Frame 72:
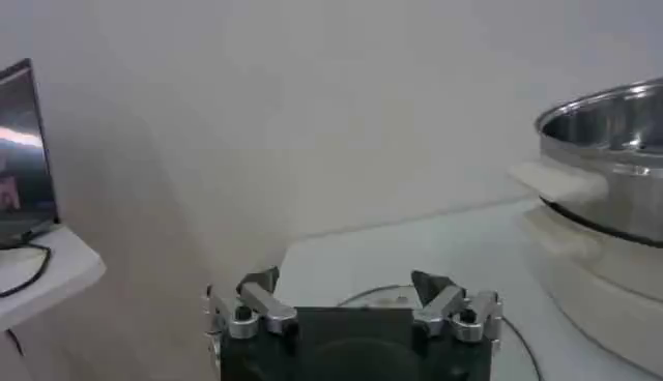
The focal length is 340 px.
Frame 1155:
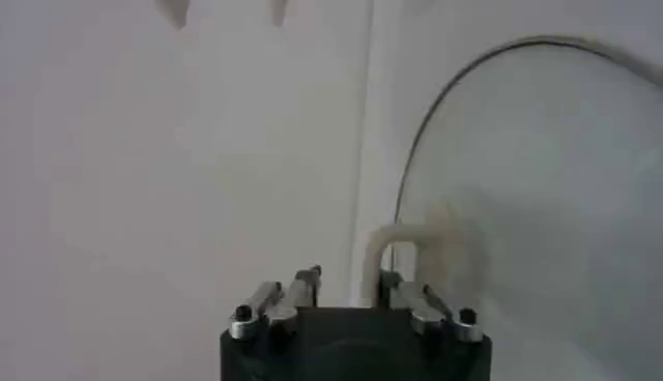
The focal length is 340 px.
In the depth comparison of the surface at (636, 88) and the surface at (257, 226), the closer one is the surface at (636, 88).
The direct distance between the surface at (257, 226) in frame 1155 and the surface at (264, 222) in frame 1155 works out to 1.4 centimeters.
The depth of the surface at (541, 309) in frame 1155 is 15.9 centimeters.
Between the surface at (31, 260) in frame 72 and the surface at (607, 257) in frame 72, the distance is 62.4 centimeters.
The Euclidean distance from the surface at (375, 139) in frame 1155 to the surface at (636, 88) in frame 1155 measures 34.2 centimeters.
